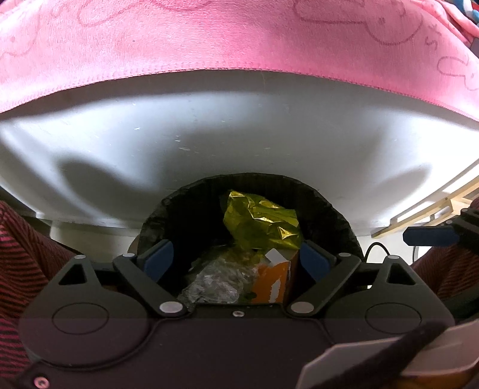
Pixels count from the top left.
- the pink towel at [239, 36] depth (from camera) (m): 0.117
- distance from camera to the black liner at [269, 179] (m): 0.314
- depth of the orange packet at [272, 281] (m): 0.322
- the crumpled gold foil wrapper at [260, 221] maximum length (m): 0.122
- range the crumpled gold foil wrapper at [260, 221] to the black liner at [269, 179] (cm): 6.0
